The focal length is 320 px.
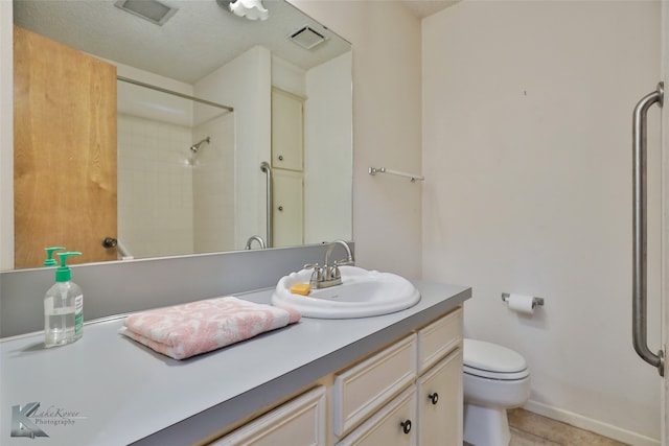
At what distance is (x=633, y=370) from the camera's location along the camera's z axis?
1.50 m

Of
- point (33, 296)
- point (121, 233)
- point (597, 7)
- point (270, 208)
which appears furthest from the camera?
point (597, 7)

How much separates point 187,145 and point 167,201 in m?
0.19

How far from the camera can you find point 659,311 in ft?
4.68

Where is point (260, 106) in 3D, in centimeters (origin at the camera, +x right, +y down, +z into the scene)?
(-29, -47, 129)

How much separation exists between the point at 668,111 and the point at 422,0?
5.48 feet

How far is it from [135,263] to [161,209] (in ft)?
0.61

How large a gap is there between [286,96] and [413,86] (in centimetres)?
107

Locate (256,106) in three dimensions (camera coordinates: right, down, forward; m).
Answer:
(-0.31, -0.46, 1.27)

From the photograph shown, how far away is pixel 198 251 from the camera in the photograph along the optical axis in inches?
41.4

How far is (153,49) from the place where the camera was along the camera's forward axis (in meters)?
1.00

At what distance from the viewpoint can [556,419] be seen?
1.70m

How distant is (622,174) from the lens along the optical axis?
1.52 metres

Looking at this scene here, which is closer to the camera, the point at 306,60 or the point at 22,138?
the point at 22,138

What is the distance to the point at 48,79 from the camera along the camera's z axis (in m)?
0.80

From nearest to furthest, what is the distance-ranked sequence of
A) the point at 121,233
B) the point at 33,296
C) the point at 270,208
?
the point at 33,296 → the point at 121,233 → the point at 270,208

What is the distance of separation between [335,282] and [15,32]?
1099 millimetres

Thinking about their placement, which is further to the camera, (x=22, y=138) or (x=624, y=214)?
(x=624, y=214)

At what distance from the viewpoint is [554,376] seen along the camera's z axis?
1707 millimetres

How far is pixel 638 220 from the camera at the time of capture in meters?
0.87

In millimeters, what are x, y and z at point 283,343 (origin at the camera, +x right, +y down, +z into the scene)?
(-110, 260, 697)

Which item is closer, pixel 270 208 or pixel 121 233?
pixel 121 233

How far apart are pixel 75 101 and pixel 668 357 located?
1.61 m
